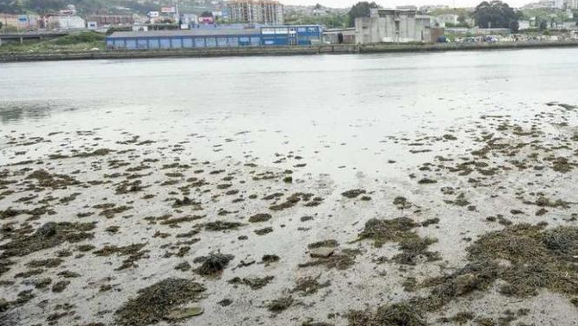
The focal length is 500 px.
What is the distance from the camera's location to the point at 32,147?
51.7 ft

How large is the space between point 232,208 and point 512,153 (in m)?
7.20

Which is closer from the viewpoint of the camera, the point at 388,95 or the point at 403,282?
the point at 403,282

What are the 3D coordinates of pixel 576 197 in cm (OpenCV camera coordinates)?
(501, 61, 857)

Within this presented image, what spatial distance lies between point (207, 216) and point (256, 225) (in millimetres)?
1004

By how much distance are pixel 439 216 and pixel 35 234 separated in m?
6.48

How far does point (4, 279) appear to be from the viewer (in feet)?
21.8

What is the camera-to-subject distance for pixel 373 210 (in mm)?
8569

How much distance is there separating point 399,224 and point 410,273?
1.70m

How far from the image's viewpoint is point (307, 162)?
1221cm

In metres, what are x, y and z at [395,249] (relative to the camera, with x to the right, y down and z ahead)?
(1.48, 1.20, 6.91)

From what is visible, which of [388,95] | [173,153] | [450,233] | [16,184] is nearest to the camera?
[450,233]

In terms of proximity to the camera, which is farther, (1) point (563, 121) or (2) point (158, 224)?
(1) point (563, 121)

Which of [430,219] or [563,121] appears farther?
[563,121]

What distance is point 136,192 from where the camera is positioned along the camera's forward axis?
10.4m

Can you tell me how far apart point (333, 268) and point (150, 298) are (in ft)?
7.41

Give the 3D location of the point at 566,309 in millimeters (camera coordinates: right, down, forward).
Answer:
(2885, 1519, 5110)

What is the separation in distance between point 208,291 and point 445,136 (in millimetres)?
10429

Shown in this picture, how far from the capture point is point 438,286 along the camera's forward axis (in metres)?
5.75

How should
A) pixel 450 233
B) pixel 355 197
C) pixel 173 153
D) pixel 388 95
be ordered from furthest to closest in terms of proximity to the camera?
pixel 388 95
pixel 173 153
pixel 355 197
pixel 450 233

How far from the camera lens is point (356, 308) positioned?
543cm

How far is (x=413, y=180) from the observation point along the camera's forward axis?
33.5ft

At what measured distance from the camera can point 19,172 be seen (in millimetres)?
12621
